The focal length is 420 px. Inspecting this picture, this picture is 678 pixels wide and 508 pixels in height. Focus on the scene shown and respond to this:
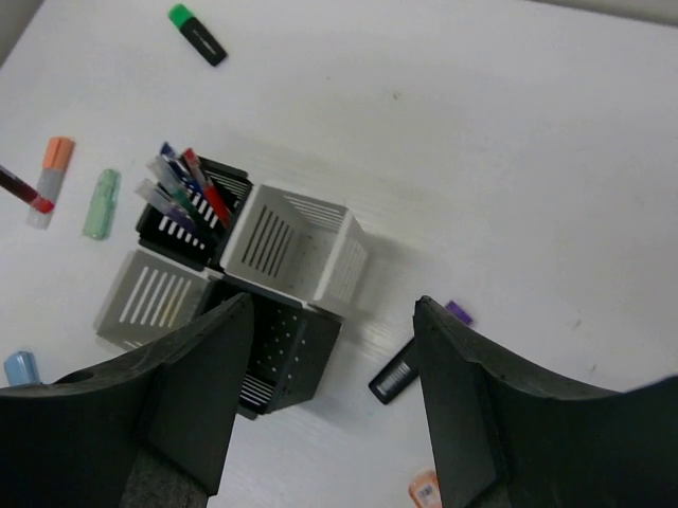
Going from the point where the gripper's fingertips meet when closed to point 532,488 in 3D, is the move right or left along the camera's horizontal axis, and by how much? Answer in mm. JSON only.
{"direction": "right", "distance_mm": 33}

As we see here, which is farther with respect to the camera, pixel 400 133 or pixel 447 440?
pixel 400 133

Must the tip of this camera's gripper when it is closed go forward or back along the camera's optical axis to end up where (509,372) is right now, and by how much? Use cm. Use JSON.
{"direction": "back", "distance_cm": 6.8}

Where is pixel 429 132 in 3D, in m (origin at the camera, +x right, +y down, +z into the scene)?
(0.081, -0.118, 0.416)

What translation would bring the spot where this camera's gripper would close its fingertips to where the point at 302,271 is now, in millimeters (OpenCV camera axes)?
(-39, 1, 260)

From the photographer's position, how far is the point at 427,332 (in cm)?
12.4

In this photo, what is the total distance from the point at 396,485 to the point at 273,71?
445 millimetres

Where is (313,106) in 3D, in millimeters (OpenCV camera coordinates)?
(-39, -159, 456)

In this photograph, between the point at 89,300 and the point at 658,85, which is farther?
the point at 89,300

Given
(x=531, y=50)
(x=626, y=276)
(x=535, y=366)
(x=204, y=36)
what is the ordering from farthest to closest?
1. (x=204, y=36)
2. (x=531, y=50)
3. (x=626, y=276)
4. (x=535, y=366)

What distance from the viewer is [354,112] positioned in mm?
442

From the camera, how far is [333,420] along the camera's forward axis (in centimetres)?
36.9

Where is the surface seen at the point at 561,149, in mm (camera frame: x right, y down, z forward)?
(197, -94, 381)

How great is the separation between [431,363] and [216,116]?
0.449 metres

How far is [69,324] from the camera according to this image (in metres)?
0.459

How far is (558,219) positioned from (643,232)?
2.64 inches

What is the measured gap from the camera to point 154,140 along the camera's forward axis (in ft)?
1.628

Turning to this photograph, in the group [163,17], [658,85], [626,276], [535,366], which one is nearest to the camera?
[535,366]

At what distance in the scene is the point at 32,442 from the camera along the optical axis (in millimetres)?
51

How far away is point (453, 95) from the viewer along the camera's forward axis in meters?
0.420

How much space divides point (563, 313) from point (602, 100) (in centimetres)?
20.5

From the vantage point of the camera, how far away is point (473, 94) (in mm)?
415

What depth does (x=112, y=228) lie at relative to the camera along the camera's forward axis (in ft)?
1.568

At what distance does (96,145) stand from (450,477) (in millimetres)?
570

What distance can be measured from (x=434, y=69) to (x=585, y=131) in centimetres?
16.0

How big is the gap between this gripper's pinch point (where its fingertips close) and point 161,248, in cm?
22.8

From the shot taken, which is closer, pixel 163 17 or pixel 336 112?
pixel 336 112
